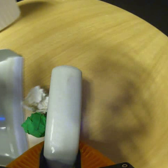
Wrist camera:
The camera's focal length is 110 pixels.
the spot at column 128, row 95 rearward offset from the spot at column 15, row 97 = 0.03 m
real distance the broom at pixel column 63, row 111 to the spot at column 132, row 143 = 0.14 m
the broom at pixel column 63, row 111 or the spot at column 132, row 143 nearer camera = the broom at pixel column 63, row 111
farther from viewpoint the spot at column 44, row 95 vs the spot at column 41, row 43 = the spot at column 41, row 43
